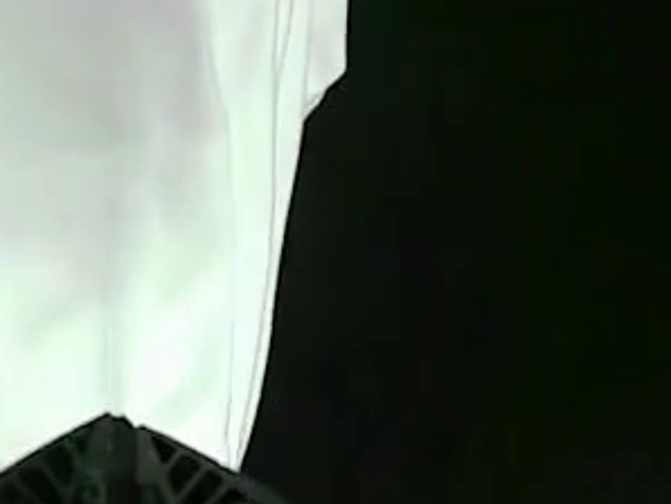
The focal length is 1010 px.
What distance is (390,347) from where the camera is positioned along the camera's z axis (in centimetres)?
18.8

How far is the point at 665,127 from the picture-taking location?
19.3cm

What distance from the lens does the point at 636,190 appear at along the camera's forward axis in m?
0.193

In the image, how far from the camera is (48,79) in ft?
0.556

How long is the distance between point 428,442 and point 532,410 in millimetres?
20

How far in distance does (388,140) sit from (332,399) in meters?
0.048

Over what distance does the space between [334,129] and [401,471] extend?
0.064m

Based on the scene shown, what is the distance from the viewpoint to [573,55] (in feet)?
0.624

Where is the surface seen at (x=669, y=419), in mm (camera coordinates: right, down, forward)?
(61, 31, 196)

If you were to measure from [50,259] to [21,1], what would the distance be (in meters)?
0.045

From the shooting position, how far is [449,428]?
0.190 m

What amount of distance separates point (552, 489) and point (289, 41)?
0.095 m

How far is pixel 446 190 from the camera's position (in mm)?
188

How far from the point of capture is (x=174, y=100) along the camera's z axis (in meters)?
0.170

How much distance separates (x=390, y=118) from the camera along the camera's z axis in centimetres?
18.6

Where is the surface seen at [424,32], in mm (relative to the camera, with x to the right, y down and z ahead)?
(16, -39, 186)

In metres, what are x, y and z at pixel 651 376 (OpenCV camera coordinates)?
(0.058, 0.023, 0.195)

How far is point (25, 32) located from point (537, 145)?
0.093 meters
